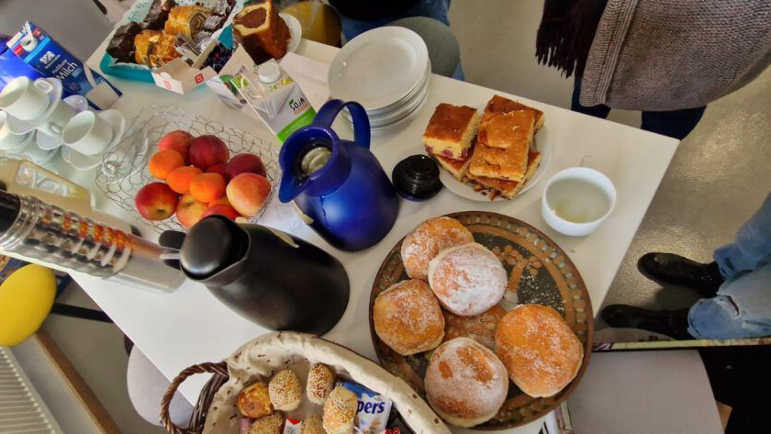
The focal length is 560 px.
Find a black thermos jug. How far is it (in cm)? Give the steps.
Position in the image: (263, 273)
Opposite edges: (164, 234), (344, 307)
Span in pixels = √((344 - 164)² + (307 - 234)²) = 194 px
Actual span ≈ 22.5 cm
Distance from the camera = focal length × actual span / span in pixels = 560 × 22.5 / 194 = 64.9 cm
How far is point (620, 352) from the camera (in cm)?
89.0
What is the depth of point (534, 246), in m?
0.73
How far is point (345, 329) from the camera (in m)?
0.77
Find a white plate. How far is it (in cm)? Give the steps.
Position in the image: (529, 184)
Opposite edges: (453, 193), (552, 153)
Span in pixels = √((552 - 453)² + (193 - 153)²) = 107 px
Actual span ≈ 15.1 cm
Distance from the camera = focal length × actual span / span in pixels = 560 × 15.1 / 107 = 79.0 cm
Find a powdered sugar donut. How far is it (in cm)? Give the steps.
Position in the image: (464, 383)
Opposite edges: (448, 341), (482, 422)
Span in pixels = √((482 - 448)² + (422 - 341)²) = 88 px
Actual span ≈ 9.8 cm
Distance from the camera = focal length × actual span / span in pixels = 560 × 9.8 / 88 = 62.4 cm
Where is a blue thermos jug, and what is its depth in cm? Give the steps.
Position in the image: (338, 181)
Opposite edges: (314, 118), (368, 246)
Span in pixels = √((368 - 314)² + (246 - 118)²) = 139 px
Actual span ≈ 17.3 cm
Distance from the camera = focal length × actual span / span in pixels = 560 × 17.3 / 139 = 69.7 cm
